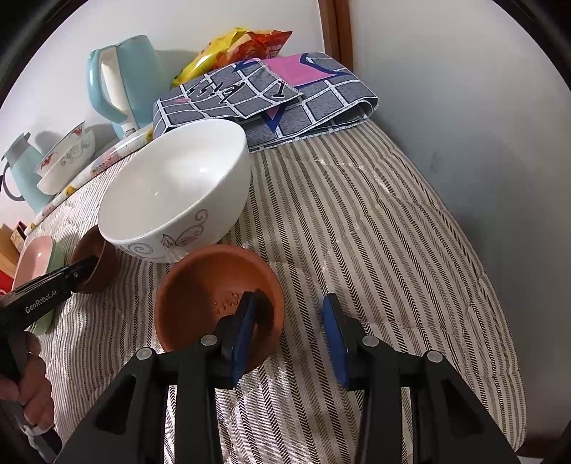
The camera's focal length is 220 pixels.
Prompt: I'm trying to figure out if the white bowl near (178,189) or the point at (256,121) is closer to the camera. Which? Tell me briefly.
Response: The white bowl near (178,189) is the nearer one.

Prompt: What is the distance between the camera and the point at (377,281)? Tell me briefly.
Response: Close to 5.0 in.

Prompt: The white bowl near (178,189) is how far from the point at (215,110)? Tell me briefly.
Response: 4.2 in or so.

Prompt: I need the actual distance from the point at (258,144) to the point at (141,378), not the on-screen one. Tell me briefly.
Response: I get 8.7 in.

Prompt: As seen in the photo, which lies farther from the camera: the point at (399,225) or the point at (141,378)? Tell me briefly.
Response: The more distant is the point at (399,225).

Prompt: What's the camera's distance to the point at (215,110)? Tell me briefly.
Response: 8.0 in from the camera.

